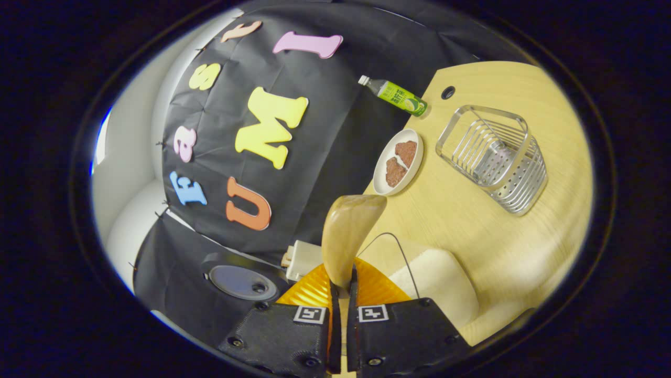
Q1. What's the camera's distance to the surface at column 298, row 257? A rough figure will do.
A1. Roughly 55 cm

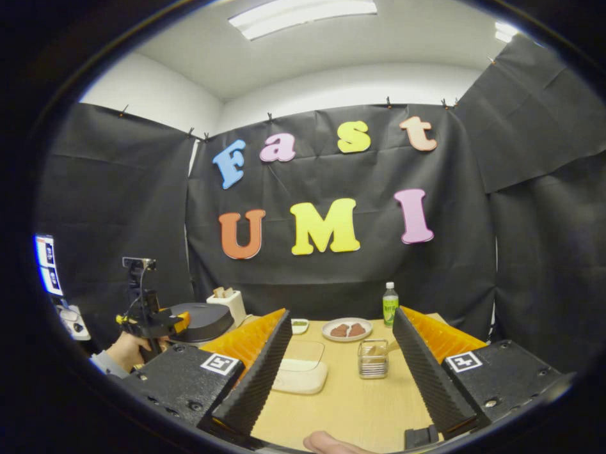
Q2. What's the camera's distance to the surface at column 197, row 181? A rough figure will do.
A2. Roughly 127 cm

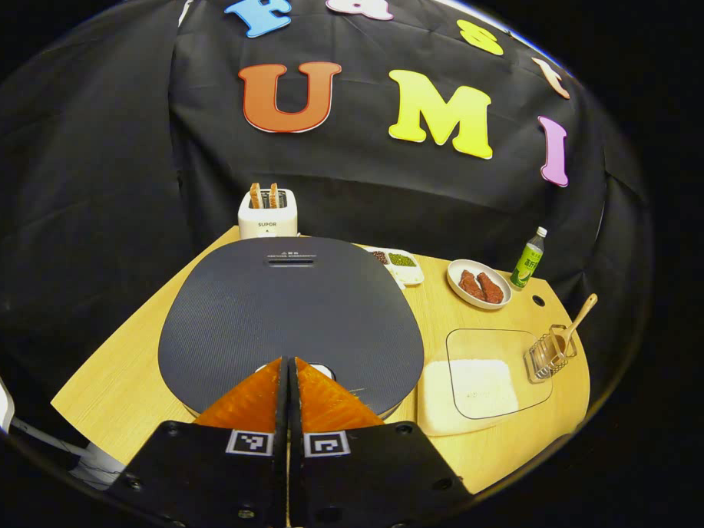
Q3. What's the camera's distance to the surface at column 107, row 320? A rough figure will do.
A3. Roughly 51 cm

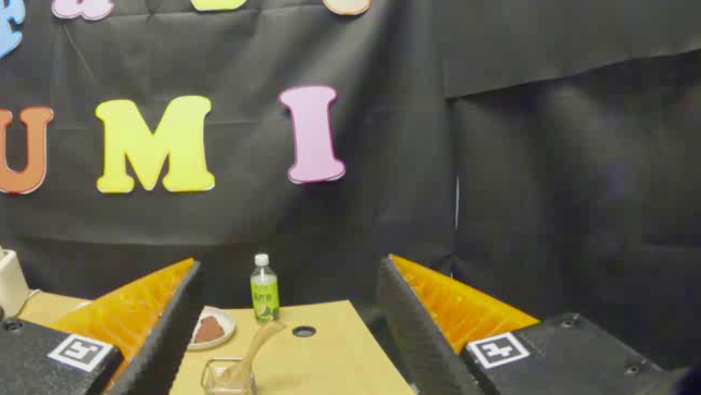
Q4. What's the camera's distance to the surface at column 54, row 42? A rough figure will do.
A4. Roughly 68 cm

